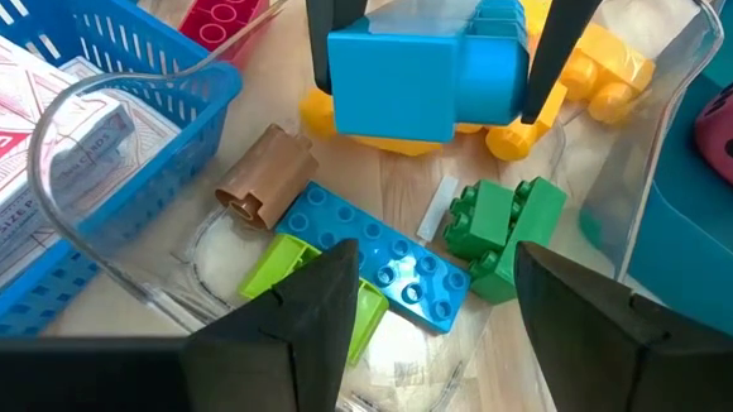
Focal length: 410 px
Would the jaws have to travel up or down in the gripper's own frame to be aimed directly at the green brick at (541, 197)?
Down.
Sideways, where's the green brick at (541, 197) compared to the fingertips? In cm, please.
6.4 cm right.
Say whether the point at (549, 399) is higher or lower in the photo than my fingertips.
Lower.
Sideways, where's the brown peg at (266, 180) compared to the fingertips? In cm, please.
7.1 cm left.
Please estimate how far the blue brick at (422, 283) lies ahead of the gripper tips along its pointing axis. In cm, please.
7.7 cm.
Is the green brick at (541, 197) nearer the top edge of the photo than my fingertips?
Yes.
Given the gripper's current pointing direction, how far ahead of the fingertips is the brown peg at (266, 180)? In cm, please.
7.7 cm.
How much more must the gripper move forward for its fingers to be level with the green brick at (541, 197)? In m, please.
0.105 m.
